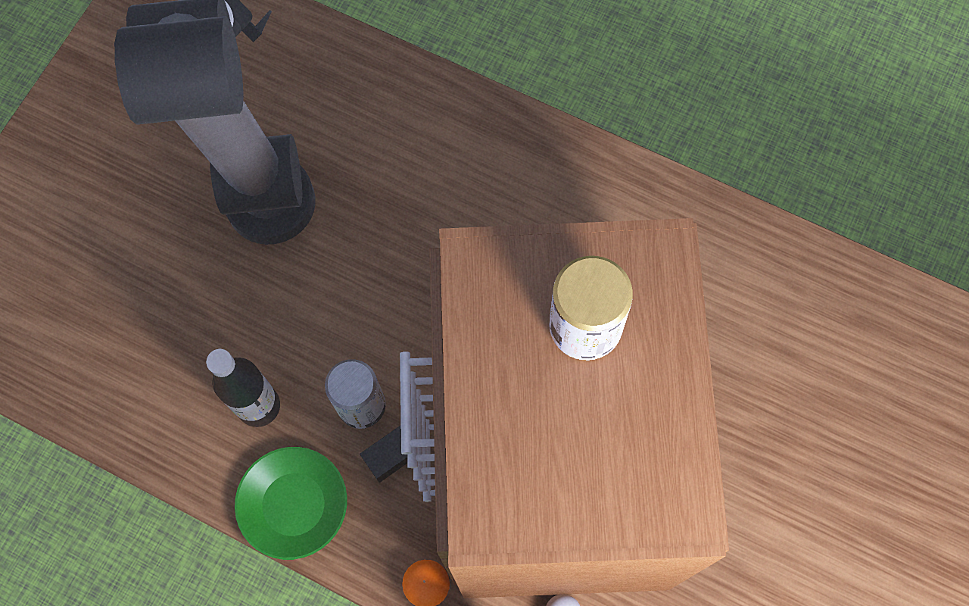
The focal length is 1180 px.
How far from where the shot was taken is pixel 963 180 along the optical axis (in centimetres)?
241.6

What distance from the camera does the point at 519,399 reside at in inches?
46.43

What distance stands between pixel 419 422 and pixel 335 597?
3.010 feet

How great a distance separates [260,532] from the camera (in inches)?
60.97

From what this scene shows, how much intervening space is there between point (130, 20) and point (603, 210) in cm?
69.1

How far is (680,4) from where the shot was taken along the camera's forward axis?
2.553 m

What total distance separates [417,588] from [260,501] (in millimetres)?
249

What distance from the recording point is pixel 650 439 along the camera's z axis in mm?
1164

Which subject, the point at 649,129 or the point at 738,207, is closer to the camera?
the point at 738,207

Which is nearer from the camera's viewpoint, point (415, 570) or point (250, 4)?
point (415, 570)

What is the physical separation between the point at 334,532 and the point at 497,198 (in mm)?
523

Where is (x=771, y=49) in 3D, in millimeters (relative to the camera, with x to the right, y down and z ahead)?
(609, -538, 2516)

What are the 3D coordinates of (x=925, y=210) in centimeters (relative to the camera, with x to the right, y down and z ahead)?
(89.3, -18.8, 239.7)

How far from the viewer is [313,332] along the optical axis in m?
1.644

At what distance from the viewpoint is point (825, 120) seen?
8.081 feet

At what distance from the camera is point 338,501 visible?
5.105ft

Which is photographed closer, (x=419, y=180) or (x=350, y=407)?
(x=350, y=407)
